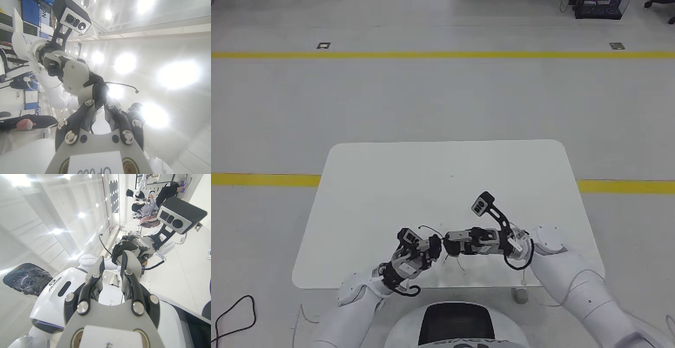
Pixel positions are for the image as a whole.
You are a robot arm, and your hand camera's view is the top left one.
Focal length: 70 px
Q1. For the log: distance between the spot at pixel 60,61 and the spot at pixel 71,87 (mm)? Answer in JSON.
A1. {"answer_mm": 51}

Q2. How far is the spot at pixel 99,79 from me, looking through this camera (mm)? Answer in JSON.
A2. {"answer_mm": 118}

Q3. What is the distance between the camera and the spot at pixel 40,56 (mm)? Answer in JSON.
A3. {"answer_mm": 165}

